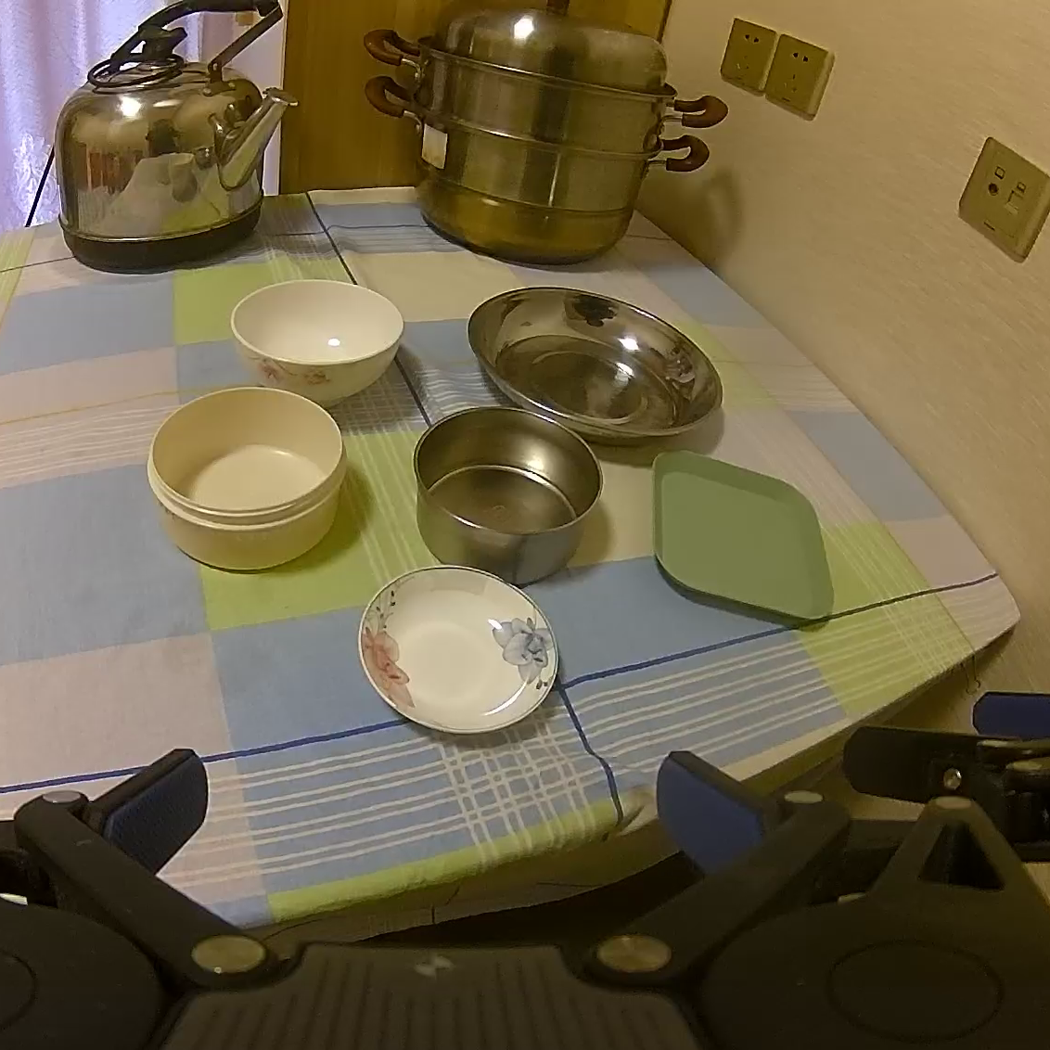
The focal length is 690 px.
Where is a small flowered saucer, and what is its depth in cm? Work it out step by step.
Pixel: (459, 647)
Edges: (360, 622), (555, 679)
Span in the image = √((555 − 360)² + (679 − 622)²) = 203 px
Actual span ≈ 10.4 cm
Depth = focal length × actual span ÷ span in the image = 690 × 10.4 ÷ 203 = 35.3 cm
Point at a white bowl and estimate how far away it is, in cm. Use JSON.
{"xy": [315, 339], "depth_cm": 49.7}
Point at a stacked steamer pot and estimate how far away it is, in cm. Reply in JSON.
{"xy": [529, 140], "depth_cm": 56.0}
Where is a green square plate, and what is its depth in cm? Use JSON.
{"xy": [742, 531], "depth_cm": 45.6}
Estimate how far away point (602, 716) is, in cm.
35.6
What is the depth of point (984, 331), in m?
0.439
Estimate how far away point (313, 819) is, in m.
0.303
